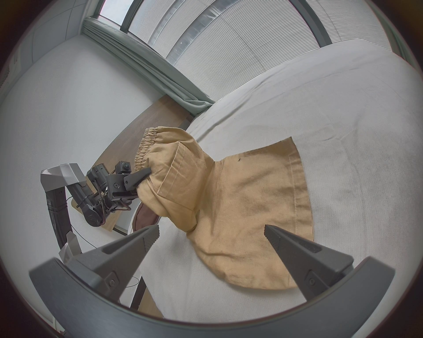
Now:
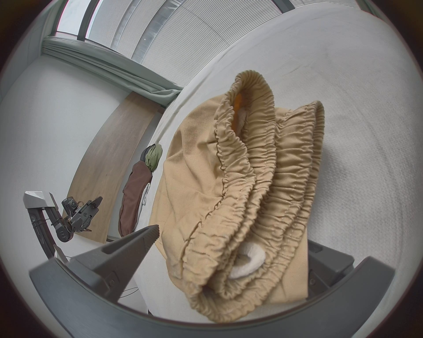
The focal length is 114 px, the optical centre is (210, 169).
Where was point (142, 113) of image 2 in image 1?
[172, 117]
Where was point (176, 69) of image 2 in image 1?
[211, 83]
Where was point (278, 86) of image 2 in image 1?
[314, 150]
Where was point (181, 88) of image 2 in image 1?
[213, 102]
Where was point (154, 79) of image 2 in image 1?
[189, 88]
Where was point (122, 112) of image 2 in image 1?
[153, 112]
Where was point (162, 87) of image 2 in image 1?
[195, 97]
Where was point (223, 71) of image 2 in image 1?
[264, 106]
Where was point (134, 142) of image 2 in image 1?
hidden
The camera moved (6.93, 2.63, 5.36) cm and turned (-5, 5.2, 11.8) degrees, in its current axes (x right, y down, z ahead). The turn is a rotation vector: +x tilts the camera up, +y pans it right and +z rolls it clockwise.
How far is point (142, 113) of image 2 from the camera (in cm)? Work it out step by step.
Match in image 1: (172, 117)
Lens distortion: too large to triangulate
Estimated depth ≈ 103.9 cm
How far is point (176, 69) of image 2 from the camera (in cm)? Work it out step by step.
Match in image 1: (211, 83)
Lens distortion: too large to triangulate
Estimated depth ≈ 87.9 cm
